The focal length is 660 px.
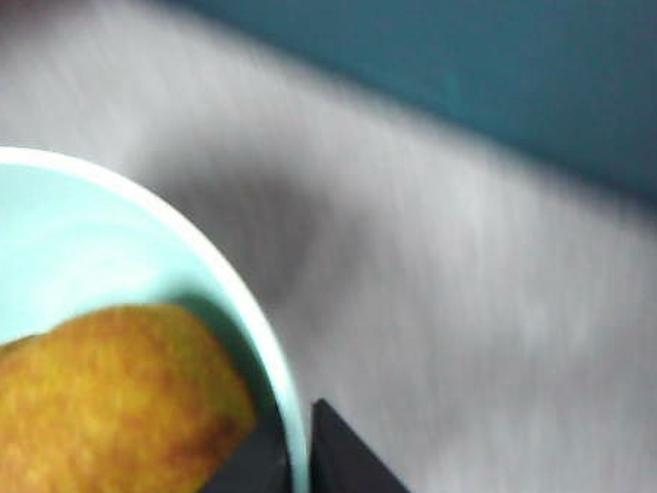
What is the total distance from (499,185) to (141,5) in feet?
0.408

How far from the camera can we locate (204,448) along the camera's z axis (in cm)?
11.6

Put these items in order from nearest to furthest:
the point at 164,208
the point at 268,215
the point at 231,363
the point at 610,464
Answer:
the point at 164,208 → the point at 231,363 → the point at 610,464 → the point at 268,215

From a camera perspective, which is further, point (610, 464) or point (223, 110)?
point (223, 110)

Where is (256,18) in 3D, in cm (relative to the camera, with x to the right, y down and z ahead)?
(-2.2, -6.8, 19.9)

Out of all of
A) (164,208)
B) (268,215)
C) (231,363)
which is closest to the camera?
(164,208)

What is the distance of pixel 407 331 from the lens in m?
0.183

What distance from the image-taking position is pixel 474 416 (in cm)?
17.7

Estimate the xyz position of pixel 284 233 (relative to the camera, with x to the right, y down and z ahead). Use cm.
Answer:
(-1.3, -0.4, 19.2)

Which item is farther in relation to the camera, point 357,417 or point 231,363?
point 357,417

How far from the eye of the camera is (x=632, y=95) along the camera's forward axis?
0.183m

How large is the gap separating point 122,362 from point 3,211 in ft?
0.137

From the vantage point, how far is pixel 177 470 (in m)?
0.114

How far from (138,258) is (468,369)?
0.093 m

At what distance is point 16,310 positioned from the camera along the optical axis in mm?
150

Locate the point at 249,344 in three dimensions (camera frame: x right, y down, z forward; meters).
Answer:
(-0.015, 0.019, 0.128)

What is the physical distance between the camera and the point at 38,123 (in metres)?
0.207

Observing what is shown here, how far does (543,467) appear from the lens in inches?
6.80

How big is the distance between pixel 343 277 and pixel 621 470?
0.087m

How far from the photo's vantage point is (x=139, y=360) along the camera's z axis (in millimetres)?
116

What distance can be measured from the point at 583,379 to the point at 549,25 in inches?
3.83

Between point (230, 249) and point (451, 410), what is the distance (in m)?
0.077

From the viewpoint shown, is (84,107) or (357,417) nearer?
(357,417)
